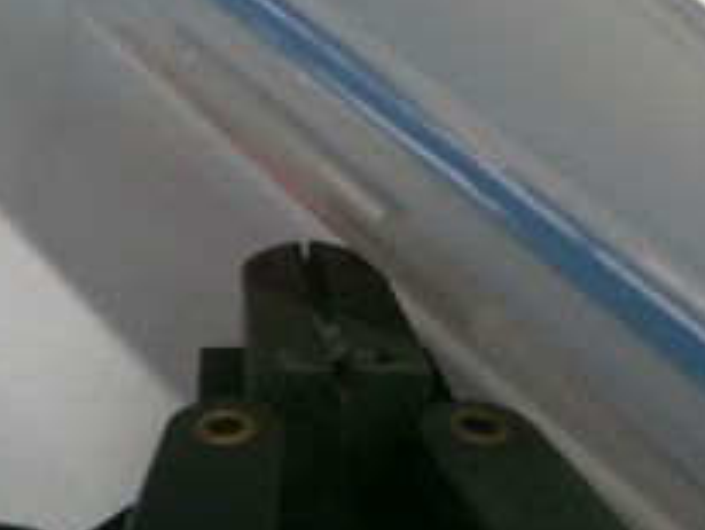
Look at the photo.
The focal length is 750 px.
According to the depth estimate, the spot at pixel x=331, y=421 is 79 mm from the camera.
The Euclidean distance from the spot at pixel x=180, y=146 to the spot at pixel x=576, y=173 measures 75 mm.
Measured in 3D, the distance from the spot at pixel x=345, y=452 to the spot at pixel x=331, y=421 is 3 mm.
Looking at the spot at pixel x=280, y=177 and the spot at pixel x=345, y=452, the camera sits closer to the spot at pixel x=345, y=452.
